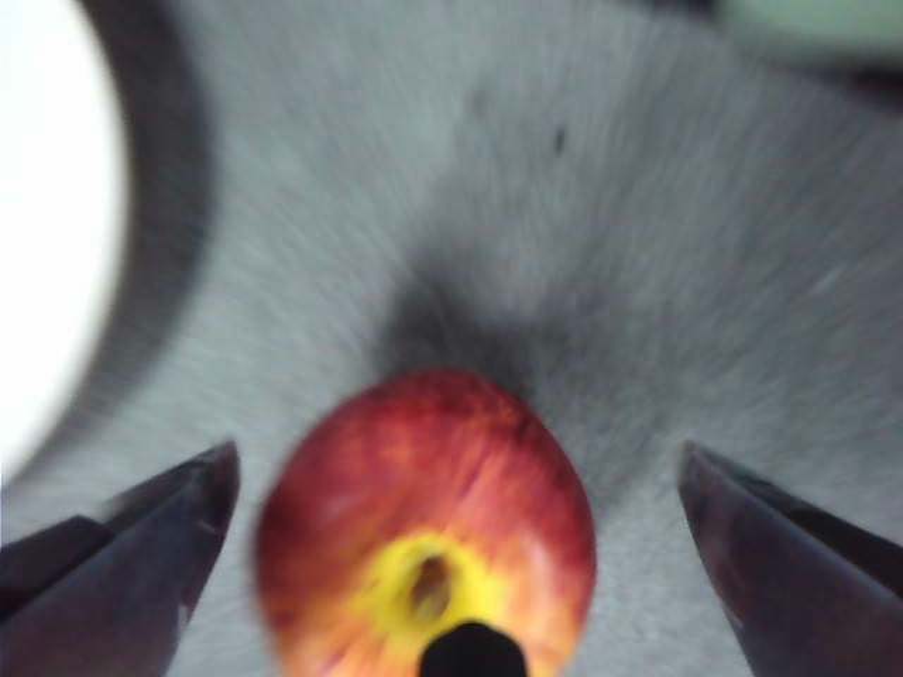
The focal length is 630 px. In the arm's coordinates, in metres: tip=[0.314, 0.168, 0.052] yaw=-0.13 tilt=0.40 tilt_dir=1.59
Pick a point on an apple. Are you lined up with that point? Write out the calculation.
Apple: at (428, 514)
Where the gripper would land: (462, 459)
Error right in the image ≈ -0.004 m
Error up in the image ≈ -0.006 m
Image right, in the arm's axes = (cos(yaw), sin(yaw)) = (cos(-0.13), sin(-0.13)) = (0.992, -0.130)
Image up, in the arm's axes = (-sin(yaw), cos(yaw)) = (0.130, 0.992)
Move = error right × image right + error up × image up = -0.004 × (0.992, -0.130) + (-0.006) × (0.130, 0.992) = (-0.005, -0.005) m
New position = tip + move = (0.314, 0.168) + (-0.005, -0.005) = (0.309, 0.163) m
Distance to move = √((-0.005)² + (-0.005)²) = 0.007 m
Lined up (within 0.02 m)? 0.007 < 0.02, so yes
